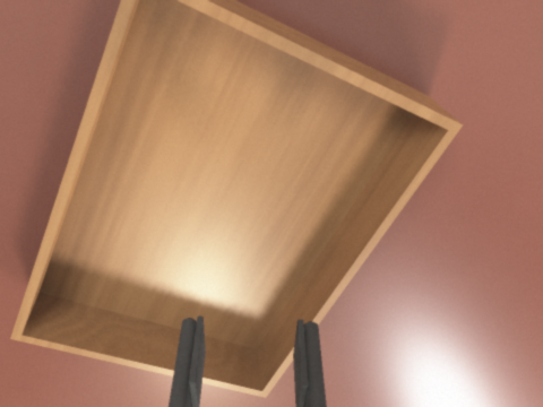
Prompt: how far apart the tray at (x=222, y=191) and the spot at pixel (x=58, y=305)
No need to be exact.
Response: About 8cm

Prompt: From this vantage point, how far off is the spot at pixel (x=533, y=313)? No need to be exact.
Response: About 24cm

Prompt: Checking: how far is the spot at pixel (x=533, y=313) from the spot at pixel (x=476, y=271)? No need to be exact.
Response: About 5cm

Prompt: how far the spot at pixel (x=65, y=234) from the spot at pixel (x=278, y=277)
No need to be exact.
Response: About 9cm

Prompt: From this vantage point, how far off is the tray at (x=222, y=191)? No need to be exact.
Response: About 18cm

